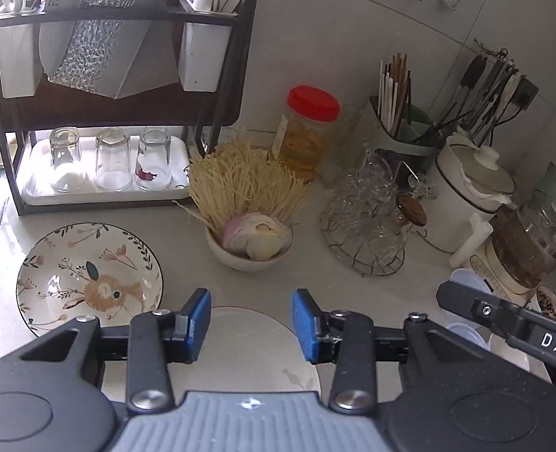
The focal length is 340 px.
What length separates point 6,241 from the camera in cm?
37.3

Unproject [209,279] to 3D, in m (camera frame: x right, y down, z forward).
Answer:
(-0.091, 0.072, 0.456)

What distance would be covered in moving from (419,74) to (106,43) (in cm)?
61.3

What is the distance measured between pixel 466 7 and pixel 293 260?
63.0 cm

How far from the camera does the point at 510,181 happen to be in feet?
1.896

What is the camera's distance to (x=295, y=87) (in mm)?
575

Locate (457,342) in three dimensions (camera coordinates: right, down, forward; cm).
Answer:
(5.2, 3.3, 8.6)

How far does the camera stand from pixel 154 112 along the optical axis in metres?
0.469

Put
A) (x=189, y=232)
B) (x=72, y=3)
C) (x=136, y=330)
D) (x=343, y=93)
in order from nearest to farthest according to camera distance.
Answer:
1. (x=136, y=330)
2. (x=72, y=3)
3. (x=189, y=232)
4. (x=343, y=93)

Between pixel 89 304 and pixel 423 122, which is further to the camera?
pixel 423 122

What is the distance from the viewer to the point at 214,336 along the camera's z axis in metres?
0.385

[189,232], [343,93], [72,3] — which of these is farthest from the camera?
[343,93]

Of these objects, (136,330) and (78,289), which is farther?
(78,289)

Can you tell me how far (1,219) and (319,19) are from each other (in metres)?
0.600

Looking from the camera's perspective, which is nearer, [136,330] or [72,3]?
[136,330]

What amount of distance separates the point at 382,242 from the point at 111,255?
0.385 meters

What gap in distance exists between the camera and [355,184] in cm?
51.3

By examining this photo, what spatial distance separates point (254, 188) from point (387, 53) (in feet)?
1.321

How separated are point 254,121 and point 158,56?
0.297 m

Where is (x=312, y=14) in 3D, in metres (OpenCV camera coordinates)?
(0.063, -0.349, 0.498)

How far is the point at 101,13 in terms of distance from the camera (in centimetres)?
27.0

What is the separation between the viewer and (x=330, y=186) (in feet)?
2.215

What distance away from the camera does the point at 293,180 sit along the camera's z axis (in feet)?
1.596
